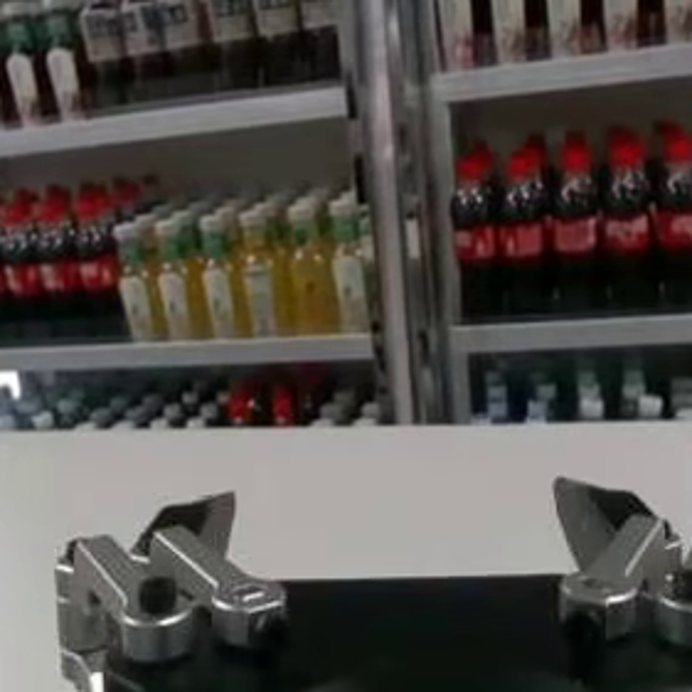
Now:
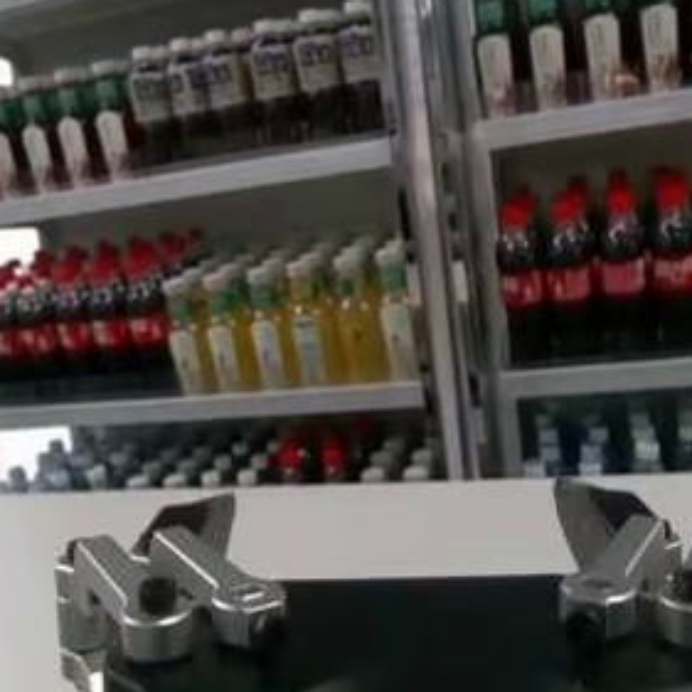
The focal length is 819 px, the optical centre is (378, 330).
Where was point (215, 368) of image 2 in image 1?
[166, 315]
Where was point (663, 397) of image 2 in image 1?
[610, 356]
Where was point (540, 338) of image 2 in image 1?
[492, 293]
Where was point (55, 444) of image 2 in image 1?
[2, 390]
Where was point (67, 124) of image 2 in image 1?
[16, 60]
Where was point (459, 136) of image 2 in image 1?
[417, 88]
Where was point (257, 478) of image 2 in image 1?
[206, 425]
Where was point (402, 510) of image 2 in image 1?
[342, 453]
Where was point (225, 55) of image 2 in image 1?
out of view
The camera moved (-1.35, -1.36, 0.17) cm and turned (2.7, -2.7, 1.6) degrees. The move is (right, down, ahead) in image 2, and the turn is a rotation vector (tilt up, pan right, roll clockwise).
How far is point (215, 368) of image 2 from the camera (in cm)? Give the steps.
In image 1: (166, 315)
Lens distortion: small
With the camera's turn undone = (166, 315) rotated by (-2.7, 2.7, -1.6) degrees = (207, 359)
Disparity in y = 359 - 368 = -9 px, too small to triangulate
Depth ≈ 131.7 cm
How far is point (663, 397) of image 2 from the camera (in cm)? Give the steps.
In image 1: (610, 356)
Lens distortion: small
With the camera's turn undone = (610, 356) rotated by (-2.7, 2.7, -1.6) degrees = (654, 388)
Disparity in x = 654 - 663 = -9 px, too small to triangulate
Depth ≈ 131.4 cm
